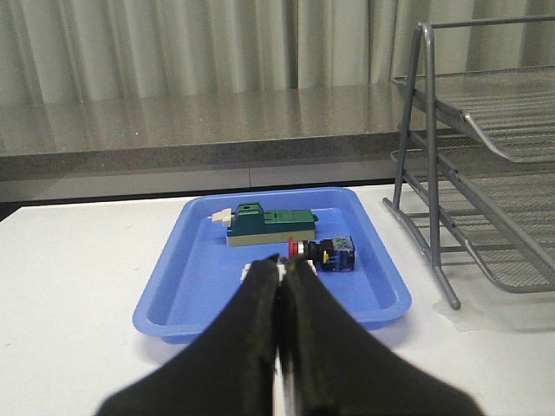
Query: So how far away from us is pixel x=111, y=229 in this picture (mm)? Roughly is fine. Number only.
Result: 659
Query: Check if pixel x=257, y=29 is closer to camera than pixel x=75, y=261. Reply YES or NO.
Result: NO
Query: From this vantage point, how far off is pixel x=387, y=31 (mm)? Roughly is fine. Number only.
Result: 1179
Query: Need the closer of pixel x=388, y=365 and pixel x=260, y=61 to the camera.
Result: pixel x=388, y=365
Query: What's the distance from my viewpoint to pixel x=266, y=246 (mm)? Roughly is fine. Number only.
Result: 569
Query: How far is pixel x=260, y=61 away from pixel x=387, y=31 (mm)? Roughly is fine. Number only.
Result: 361
